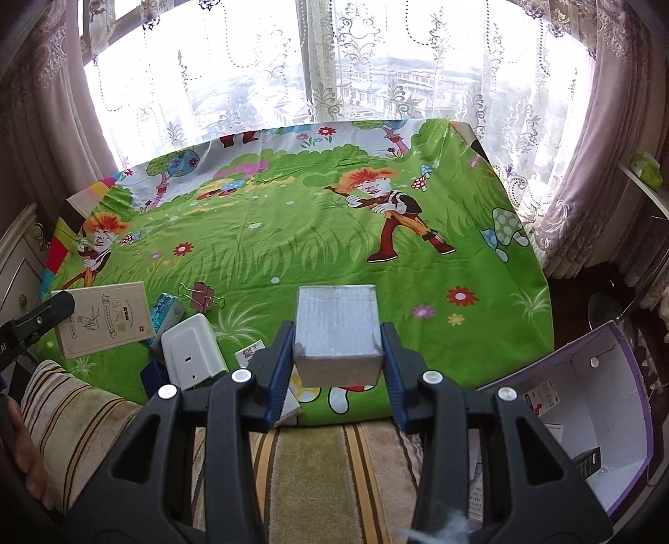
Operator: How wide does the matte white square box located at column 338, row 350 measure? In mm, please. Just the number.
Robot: 37
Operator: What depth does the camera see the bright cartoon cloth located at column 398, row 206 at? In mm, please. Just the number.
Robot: 392
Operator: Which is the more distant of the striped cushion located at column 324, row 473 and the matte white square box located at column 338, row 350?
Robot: striped cushion
